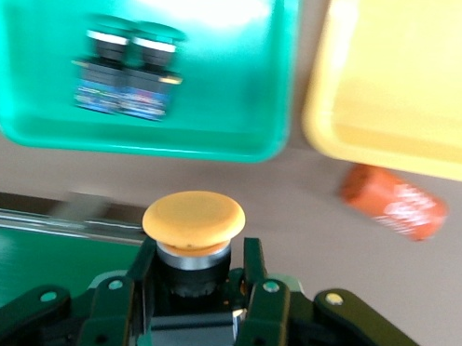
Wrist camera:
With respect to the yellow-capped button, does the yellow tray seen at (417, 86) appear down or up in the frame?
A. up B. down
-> A.
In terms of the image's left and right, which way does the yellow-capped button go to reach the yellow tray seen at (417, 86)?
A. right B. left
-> A.
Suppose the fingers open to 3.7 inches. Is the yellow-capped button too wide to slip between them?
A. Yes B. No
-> B.
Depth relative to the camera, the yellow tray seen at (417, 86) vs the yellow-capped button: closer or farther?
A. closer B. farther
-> B.
